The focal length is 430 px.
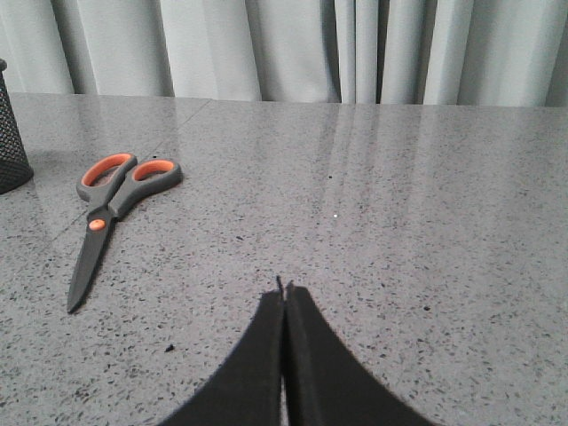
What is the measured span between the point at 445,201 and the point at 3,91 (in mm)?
362

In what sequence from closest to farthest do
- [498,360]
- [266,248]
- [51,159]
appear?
[498,360], [266,248], [51,159]

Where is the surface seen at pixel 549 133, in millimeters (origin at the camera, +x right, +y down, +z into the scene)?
(288, -77, 482)

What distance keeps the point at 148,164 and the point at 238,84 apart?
11.37 inches

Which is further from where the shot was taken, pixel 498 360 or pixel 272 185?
pixel 272 185

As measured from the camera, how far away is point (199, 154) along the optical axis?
0.435 meters

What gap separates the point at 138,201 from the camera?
1.120 ft

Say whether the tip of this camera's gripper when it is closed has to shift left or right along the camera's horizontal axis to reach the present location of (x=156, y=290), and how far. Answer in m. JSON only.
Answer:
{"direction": "left", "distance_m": 0.074}

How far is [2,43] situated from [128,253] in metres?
0.570

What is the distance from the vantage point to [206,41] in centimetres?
60.0

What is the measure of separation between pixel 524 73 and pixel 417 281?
1.526 feet

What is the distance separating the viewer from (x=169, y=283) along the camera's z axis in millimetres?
250

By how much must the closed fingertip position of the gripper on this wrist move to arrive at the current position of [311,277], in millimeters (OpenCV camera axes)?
(14, 11, 136)

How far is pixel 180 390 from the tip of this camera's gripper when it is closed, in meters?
0.096

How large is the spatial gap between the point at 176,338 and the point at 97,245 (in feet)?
0.329

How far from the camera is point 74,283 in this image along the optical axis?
9.69 inches

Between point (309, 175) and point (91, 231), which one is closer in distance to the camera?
point (91, 231)

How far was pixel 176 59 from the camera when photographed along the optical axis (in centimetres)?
62.9

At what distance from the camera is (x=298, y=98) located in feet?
2.186

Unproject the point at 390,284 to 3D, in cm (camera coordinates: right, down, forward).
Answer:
(5.9, 4.6, 24.7)

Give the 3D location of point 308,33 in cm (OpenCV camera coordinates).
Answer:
(3.0, -24.1, 61.8)

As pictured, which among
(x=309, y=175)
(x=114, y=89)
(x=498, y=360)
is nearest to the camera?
(x=498, y=360)

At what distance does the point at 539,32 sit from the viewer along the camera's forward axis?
55.1 cm

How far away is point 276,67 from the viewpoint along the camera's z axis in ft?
2.128

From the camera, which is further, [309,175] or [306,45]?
[306,45]

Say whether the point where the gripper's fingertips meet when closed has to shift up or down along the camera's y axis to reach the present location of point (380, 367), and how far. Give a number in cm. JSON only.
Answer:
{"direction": "down", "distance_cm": 4.1}

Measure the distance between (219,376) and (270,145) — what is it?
0.395m
